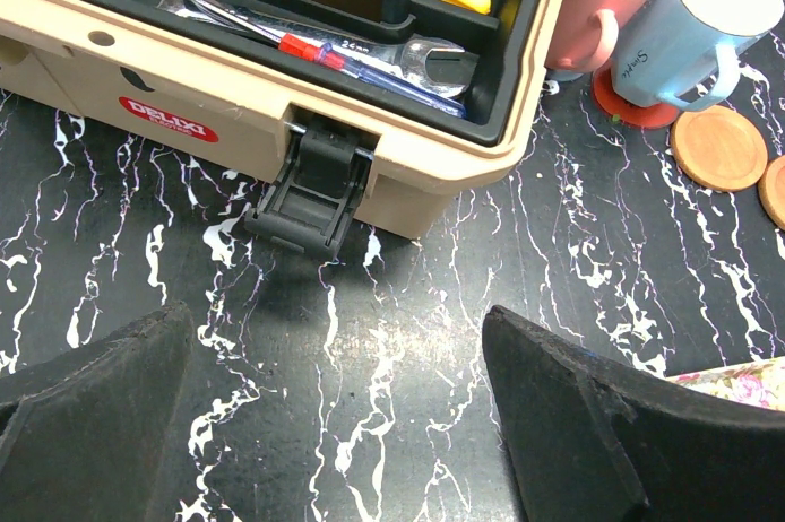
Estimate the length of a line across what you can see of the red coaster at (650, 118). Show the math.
Real size ~ 8.1 cm
Edges: (591, 82), (665, 126)
Size in the image = sqrt((665 - 591)**2 + (126 - 82)**2) = 86 px
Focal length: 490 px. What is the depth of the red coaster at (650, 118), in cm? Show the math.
Distance from the camera = focal length * real size / size in the image = 490 * 8.1 / 86 = 46.2 cm
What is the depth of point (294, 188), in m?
0.276
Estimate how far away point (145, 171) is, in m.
0.416
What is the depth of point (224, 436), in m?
0.358
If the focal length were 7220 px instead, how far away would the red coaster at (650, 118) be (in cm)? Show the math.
Distance from the camera = focal length * real size / size in the image = 7220 * 8.1 / 86 = 680.0 cm
